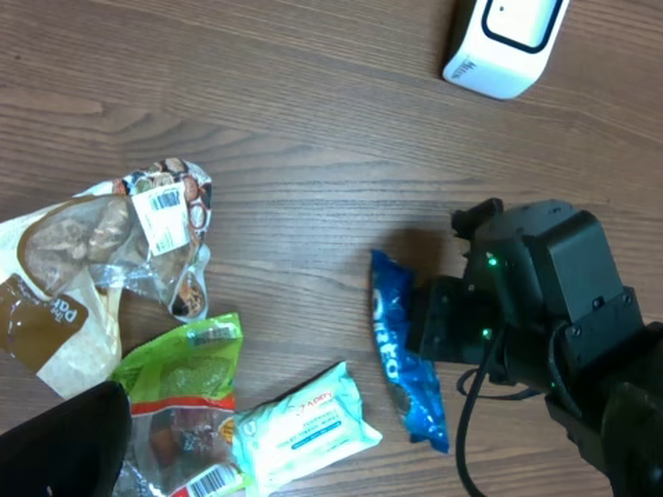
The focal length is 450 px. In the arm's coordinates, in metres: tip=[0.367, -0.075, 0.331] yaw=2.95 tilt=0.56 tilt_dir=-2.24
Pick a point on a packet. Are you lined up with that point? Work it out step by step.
Packet: at (415, 385)
Spot straight below the gripper: (256, 297)
Error right in the picture ≈ 0.145 m
Error up in the picture ≈ -0.082 m
Picture right, in the arm's axes = (cos(yaw), sin(yaw)) = (cos(2.95), sin(2.95)) = (-0.982, 0.190)
Picture up, in the arm's axes = (-sin(yaw), cos(yaw)) = (-0.190, -0.982)
Move = error right × picture right + error up × picture up = 0.145 × (-0.982, 0.190) + (-0.082) × (-0.190, -0.982) = (-0.127, 0.108) m
Target = tip + move = (0.367, -0.075) + (-0.127, 0.108) = (0.240, 0.033) m
Distance to move = √((-0.127)² + 0.108²) = 0.167 m
Lined up (within 0.02 m)? 0.167 ≥ 0.02, so no
